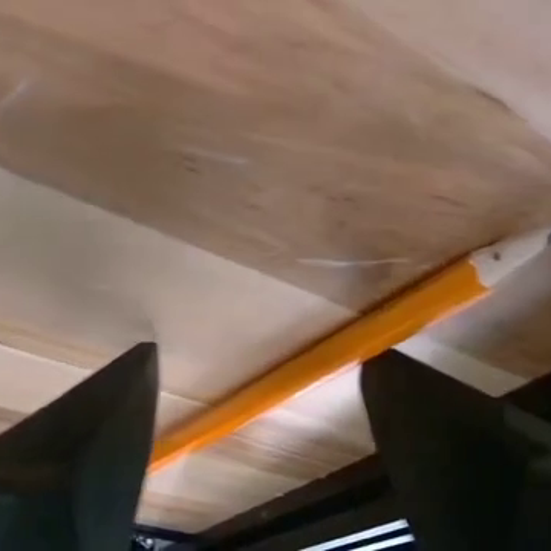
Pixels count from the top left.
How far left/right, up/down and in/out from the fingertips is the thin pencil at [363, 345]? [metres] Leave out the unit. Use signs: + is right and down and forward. [+0.020, -0.006, -0.004]
